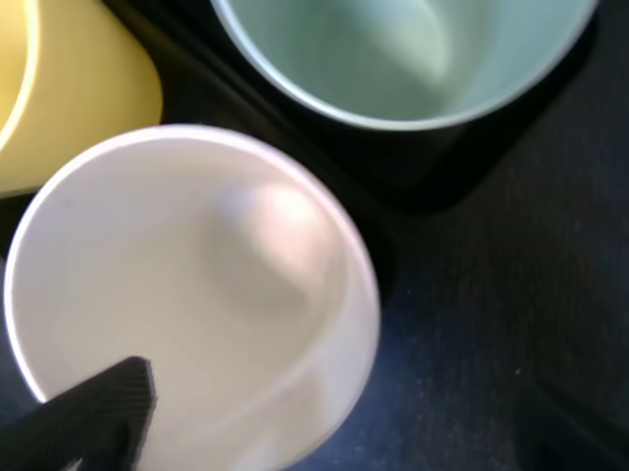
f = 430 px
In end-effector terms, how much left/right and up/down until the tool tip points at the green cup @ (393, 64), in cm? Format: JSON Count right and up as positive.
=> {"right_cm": 2.0, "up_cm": 5.6}
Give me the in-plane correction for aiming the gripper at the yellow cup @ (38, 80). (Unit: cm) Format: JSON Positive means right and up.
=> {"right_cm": -5.4, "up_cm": 6.3}
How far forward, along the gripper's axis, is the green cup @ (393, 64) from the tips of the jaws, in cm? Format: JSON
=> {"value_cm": 9.4}
